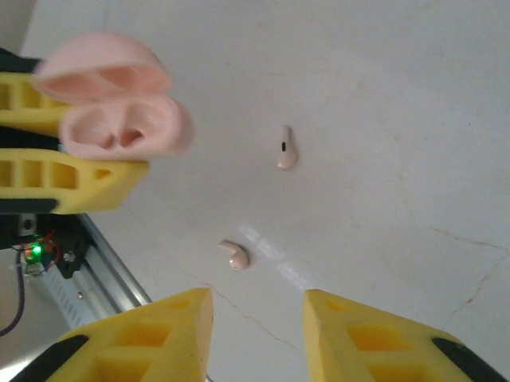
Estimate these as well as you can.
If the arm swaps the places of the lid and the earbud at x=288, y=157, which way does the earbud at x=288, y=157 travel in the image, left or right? left
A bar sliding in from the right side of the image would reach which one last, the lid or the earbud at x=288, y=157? the lid
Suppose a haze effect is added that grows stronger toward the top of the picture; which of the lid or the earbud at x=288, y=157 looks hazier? the lid
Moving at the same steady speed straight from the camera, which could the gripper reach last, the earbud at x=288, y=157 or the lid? the earbud
